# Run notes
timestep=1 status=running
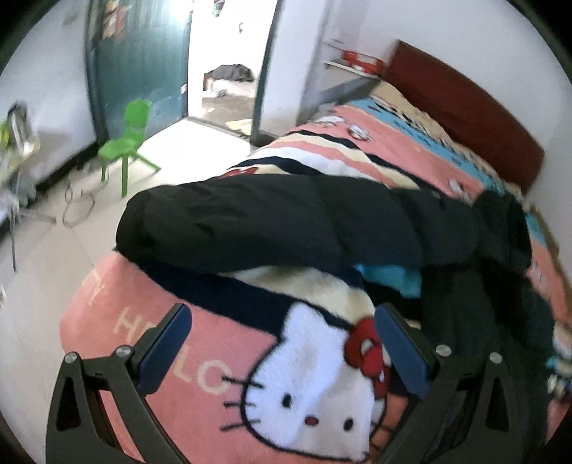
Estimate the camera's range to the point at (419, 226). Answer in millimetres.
Maybe 241 mm.
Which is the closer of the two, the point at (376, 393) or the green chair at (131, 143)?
The point at (376, 393) sits closer.
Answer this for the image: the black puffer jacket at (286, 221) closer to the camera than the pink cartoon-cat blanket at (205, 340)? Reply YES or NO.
NO
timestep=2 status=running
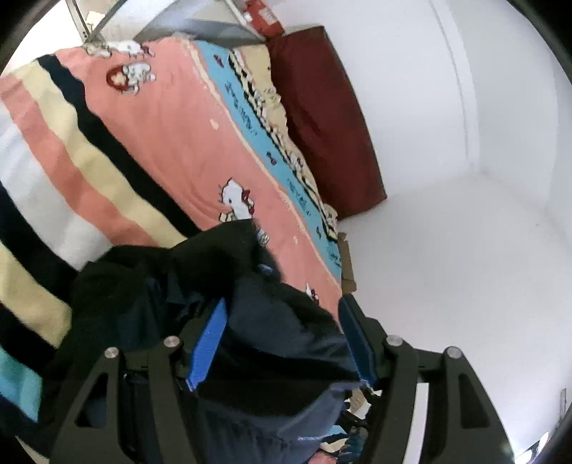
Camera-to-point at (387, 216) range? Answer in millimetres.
Depth: 1651 mm.
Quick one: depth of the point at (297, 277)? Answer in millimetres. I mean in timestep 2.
It's 805 mm away.
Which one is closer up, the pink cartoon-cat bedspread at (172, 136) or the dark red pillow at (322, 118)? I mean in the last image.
It's the pink cartoon-cat bedspread.
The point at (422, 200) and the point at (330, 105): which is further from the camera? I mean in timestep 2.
Farther: the point at (422, 200)
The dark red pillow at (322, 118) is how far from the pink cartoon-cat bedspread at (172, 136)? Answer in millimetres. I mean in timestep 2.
I get 1168 mm.
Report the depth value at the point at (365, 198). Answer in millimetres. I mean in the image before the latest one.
Approximately 254 mm.
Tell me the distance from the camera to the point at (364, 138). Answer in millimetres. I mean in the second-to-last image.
Depth: 542 mm.
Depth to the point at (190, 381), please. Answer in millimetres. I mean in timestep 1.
It's 134 mm away.
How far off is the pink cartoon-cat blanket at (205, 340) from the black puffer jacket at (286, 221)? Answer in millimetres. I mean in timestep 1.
That's roughly 131 mm.
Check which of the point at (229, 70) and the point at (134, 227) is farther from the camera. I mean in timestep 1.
It would be the point at (229, 70).
